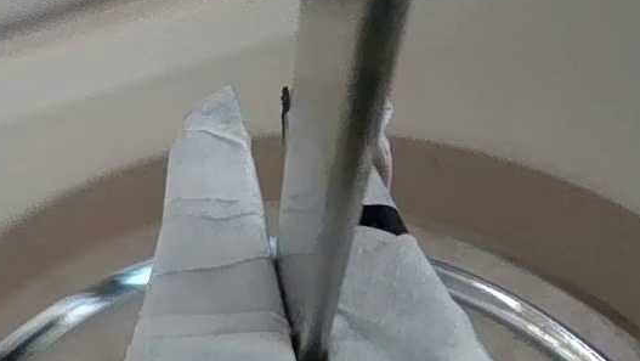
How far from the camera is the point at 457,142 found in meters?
0.263

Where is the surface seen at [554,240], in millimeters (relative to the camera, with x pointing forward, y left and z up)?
(244, -68, -17)

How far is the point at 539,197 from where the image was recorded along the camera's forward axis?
25.1 cm

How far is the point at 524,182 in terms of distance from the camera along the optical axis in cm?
25.4

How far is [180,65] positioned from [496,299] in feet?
0.439

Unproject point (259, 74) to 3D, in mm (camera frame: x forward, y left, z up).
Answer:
(281, 23, 38)

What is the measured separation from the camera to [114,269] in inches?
9.18

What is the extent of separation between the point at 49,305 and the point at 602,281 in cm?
16.1

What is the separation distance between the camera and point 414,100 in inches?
10.78

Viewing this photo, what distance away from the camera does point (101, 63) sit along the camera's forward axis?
267 mm

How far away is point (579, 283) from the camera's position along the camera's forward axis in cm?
23.7

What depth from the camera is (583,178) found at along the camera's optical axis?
259mm

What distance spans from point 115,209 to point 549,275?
5.20 inches

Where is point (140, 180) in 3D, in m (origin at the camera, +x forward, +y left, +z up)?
(0.252, 0.059, 0.000)

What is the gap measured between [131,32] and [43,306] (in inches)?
3.86

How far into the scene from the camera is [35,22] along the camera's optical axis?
27.6 centimetres
